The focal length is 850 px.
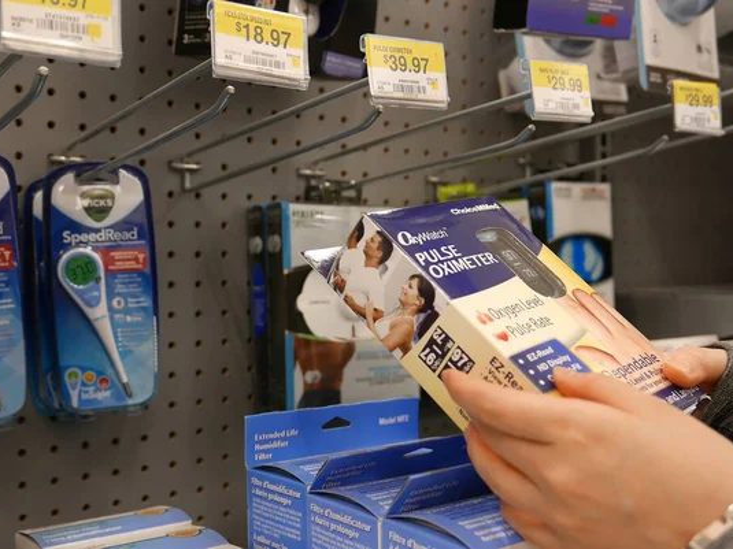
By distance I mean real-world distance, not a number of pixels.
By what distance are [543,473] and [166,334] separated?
64 cm

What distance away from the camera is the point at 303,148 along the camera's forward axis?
39.1 inches

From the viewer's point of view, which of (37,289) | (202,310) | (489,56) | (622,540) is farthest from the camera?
(489,56)

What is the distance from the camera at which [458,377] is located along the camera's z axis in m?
0.64

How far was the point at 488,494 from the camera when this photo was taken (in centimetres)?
80

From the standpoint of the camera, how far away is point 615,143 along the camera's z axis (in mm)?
1665

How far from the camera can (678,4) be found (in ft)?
4.26

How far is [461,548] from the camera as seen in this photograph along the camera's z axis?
0.67 m

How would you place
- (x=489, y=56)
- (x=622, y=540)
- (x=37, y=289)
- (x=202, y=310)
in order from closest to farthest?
(x=622, y=540) < (x=37, y=289) < (x=202, y=310) < (x=489, y=56)

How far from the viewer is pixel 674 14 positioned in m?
1.30

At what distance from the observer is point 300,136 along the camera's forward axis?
1.25 meters

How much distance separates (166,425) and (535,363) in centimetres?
62

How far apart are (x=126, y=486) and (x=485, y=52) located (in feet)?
2.97

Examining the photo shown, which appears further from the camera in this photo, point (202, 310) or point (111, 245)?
point (202, 310)

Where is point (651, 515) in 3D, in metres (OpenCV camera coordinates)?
(0.20, 0.17, 0.59)

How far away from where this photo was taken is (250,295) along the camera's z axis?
119 cm

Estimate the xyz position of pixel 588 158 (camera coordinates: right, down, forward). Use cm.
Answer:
(41, -22, 160)

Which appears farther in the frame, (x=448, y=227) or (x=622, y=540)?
(x=448, y=227)

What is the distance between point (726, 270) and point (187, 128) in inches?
57.0

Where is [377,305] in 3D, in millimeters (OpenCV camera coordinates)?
(9, 26, 709)

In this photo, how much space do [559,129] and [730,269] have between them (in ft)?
2.09

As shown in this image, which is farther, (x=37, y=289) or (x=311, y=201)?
(x=311, y=201)

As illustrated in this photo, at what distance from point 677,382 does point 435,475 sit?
0.23 m
